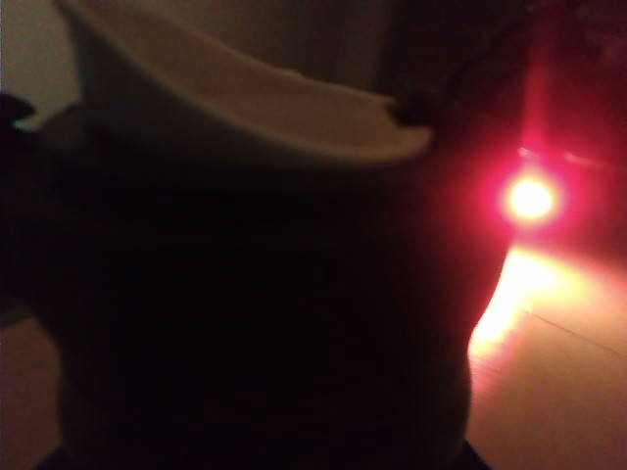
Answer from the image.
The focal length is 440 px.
Q: How far away does the point at (24, 405) sit from the point where this was shot? In cm, please. Number only.
A: 49.3
Q: How far apart, point to point, are the point at (487, 351) and the point at (492, 339)? In cm, please. Number only.
A: 5.8
Q: Which is further into the scene, the point at (483, 424) or the point at (587, 380)?
A: point at (587, 380)
